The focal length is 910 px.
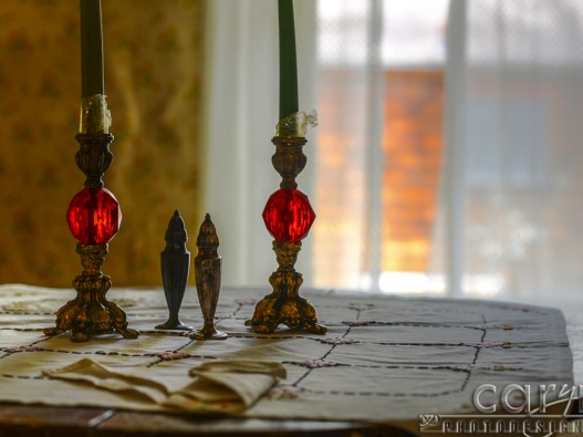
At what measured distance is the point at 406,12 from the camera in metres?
3.48

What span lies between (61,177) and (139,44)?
606 millimetres

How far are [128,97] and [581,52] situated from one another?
1.72 m

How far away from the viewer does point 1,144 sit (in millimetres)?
3606

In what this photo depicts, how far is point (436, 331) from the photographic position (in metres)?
1.27

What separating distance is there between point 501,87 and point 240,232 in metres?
1.13

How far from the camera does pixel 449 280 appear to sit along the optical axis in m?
3.42

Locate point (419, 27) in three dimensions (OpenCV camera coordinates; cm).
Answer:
(49, -73, 347)

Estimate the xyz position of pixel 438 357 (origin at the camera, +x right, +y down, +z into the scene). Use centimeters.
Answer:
(17, 16, 107)

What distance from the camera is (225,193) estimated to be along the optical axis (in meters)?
3.52

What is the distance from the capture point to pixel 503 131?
3438 mm

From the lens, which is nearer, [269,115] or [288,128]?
[288,128]

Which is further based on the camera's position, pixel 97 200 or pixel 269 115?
pixel 269 115

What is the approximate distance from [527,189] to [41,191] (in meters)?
1.88

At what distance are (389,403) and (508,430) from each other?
11 centimetres

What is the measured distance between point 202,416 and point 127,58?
287 cm

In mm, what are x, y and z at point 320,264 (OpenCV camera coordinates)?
(111, 180, 3522)

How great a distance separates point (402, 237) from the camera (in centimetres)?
357

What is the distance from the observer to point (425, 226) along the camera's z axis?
356cm

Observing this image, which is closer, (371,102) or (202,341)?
(202,341)

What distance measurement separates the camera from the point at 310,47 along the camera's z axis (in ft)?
11.2
